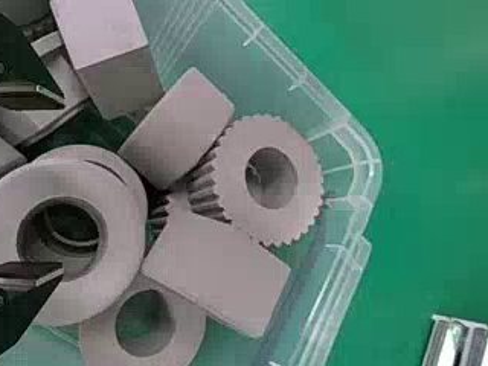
<question>Does moving the square-edged block @ (x=208, y=263) to where the toothed gear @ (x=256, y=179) is mean moving it farther from the camera or closer to the camera?</question>
<answer>farther</answer>
<question>To be placed on the square-edged block @ (x=208, y=263), does the toothed gear have to go down or up in the frame?</question>
<answer>down</answer>
<question>Given a 1.9 cm finger opening, is the square-edged block @ (x=208, y=263) too wide? True or false?</question>
<answer>true</answer>
